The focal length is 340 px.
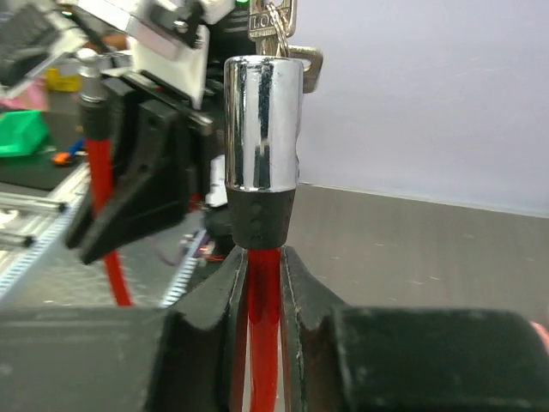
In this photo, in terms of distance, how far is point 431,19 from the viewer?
2.020 ft

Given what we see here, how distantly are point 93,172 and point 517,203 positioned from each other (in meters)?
0.94

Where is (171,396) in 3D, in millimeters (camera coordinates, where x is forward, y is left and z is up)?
(40, 12, -23)

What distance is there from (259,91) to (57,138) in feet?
4.24

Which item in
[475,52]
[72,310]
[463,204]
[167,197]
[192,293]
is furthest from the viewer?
[463,204]

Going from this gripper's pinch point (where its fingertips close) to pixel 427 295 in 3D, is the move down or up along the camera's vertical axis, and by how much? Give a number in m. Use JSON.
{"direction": "down", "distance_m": 0.145}

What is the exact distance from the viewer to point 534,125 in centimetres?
69.0

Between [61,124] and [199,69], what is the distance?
1.25m

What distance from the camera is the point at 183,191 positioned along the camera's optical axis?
256 mm

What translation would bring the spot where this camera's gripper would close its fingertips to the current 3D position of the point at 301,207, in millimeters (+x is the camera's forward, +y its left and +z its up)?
(680, -80, 24)

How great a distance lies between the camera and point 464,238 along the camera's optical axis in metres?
0.73

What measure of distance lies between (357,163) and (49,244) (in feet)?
2.54

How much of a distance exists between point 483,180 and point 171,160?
81.8 centimetres

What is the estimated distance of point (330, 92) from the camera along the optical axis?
2.505 ft

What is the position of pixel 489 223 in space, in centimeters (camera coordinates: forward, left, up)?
(75.6, -49.7, -3.1)

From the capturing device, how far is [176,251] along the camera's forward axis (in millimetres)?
748

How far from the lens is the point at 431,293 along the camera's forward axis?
0.64 m

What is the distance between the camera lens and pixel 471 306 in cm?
61.3

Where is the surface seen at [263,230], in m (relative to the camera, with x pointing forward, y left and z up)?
(0.113, 0.002, -0.007)

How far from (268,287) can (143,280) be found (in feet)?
2.10

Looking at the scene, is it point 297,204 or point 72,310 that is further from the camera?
point 297,204

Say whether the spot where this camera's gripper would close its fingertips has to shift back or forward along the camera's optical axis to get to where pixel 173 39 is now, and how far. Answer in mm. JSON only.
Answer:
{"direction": "forward", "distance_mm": 40}

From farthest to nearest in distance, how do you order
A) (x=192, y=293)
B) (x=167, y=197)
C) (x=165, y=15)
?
(x=167, y=197) → (x=165, y=15) → (x=192, y=293)

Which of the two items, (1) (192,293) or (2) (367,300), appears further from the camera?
(2) (367,300)

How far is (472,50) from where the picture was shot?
63.1 cm

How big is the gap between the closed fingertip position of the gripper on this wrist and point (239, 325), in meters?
0.06

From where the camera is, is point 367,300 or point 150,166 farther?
point 367,300
